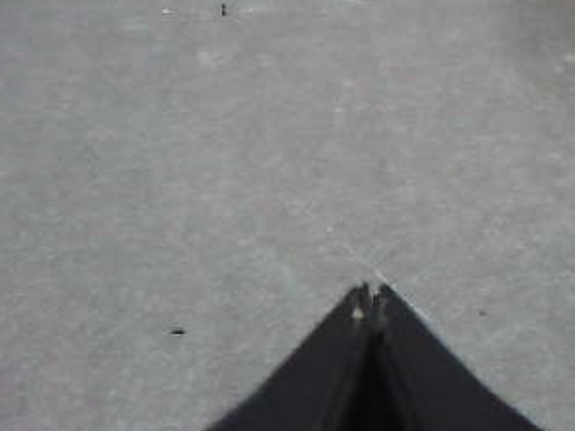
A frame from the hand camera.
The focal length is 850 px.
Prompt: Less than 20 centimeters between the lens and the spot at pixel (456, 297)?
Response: nope

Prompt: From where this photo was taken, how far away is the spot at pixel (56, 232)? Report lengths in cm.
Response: approx. 33.3 centimeters

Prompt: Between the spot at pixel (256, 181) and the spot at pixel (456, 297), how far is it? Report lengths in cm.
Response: approx. 10.2 centimeters

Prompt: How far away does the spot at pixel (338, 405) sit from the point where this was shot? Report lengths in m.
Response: approx. 0.095 meters

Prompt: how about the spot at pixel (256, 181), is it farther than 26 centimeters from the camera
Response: yep

